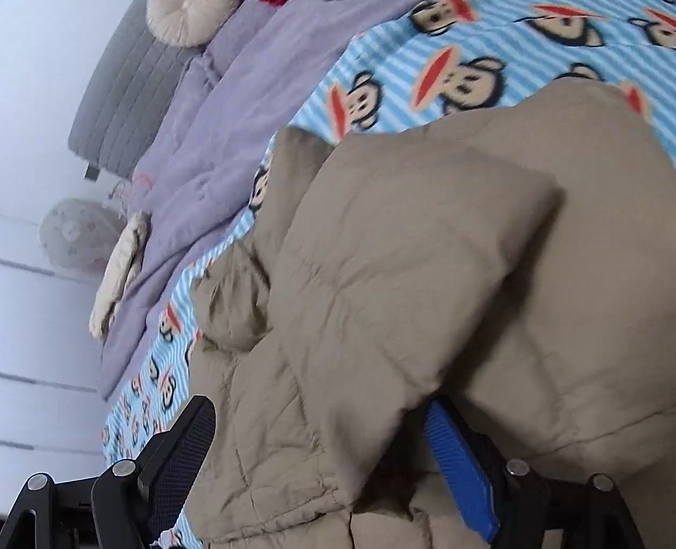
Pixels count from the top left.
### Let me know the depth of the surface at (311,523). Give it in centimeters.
19 cm

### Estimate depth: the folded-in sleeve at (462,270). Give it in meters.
0.12 m

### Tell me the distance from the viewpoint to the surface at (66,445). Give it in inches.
45 in

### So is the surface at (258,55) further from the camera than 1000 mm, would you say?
no

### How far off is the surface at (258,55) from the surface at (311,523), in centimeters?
81 cm

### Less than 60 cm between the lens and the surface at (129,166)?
no

